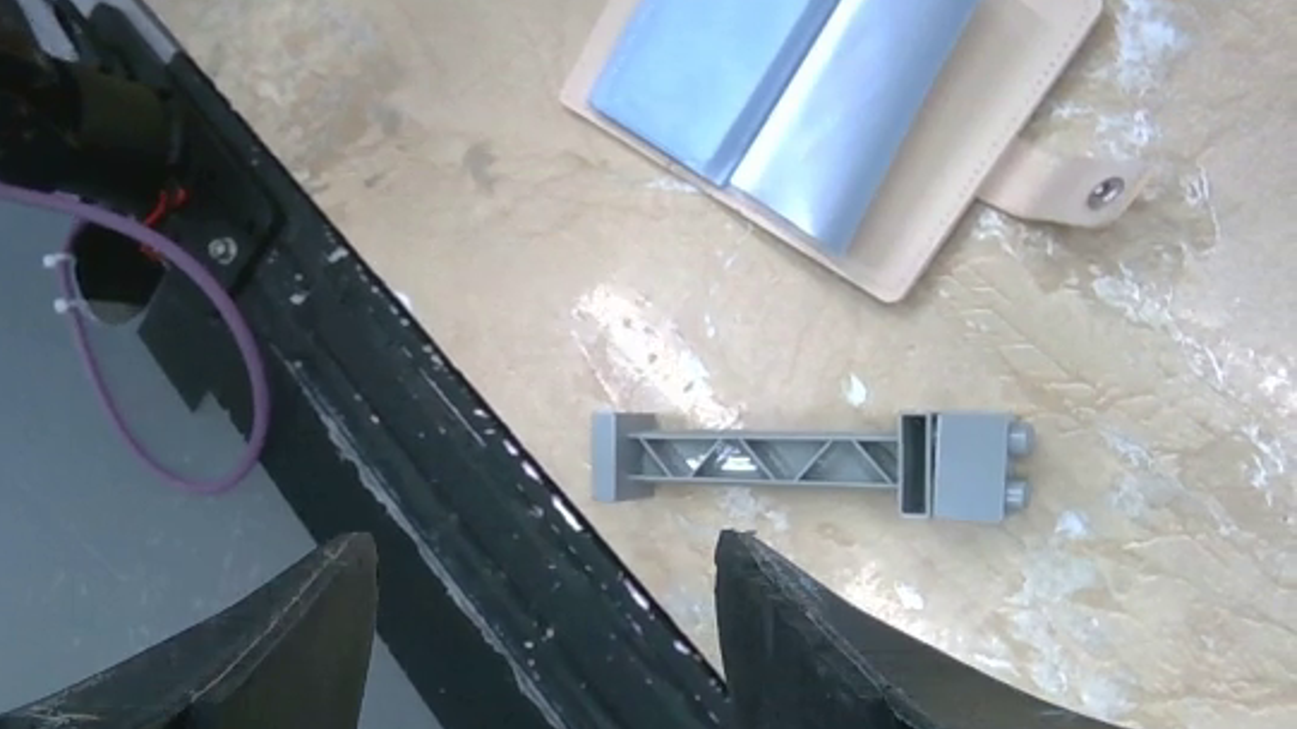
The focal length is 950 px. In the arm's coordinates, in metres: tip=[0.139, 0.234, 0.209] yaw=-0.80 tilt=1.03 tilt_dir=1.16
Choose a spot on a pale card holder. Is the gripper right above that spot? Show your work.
Pale card holder: at (964, 154)
Spot straight below the gripper: (861, 510)
Offset right in the image ≈ 0.037 m
Offset up in the image ≈ 0.111 m
Image right, in the arm's axes = (cos(yaw), sin(yaw)) = (cos(-0.80), sin(-0.80)) = (0.697, -0.717)
Image up, in the arm's axes = (-sin(yaw), cos(yaw)) = (0.717, 0.697)
Move = offset right * image right + offset up * image up = 0.037 * (0.697, -0.717) + 0.111 * (0.717, 0.697) = (0.105, 0.051) m
New position = tip + move = (0.139, 0.234) + (0.105, 0.051) = (0.244, 0.285) m
Length of the move = sqrt(0.105^2 + 0.051^2) = 0.117 m
Lined up (within 0.02 m)? 0.117 >= 0.02, so no
